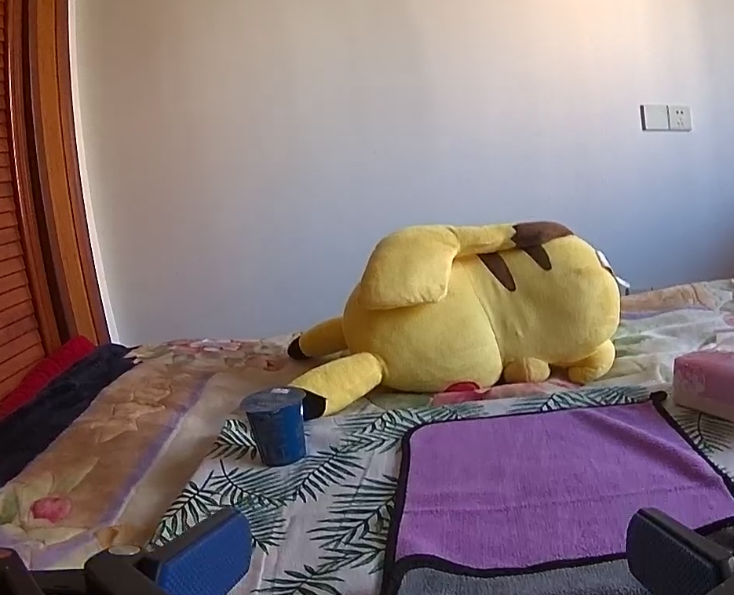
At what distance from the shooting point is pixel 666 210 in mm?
1572

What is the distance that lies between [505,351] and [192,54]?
1.418m

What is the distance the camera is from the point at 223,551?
119mm

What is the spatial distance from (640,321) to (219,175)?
1.277m

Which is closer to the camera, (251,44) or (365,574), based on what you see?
(365,574)

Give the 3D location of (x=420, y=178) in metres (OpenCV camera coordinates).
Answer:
(0.146, -0.342, 1.645)

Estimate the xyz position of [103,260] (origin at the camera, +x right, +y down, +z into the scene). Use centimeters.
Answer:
(-87.5, -14.3, 180.0)

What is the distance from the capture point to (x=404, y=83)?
1593 mm

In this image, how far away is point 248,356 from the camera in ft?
3.134

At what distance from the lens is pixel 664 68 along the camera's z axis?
4.888 ft

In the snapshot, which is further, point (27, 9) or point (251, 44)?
point (251, 44)

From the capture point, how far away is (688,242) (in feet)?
5.181

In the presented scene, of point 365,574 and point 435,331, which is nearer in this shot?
point 365,574

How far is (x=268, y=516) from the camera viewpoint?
0.454 metres

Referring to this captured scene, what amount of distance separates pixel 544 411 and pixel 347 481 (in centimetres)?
22.5

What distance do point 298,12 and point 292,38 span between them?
86 millimetres

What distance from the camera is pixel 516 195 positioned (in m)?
1.624
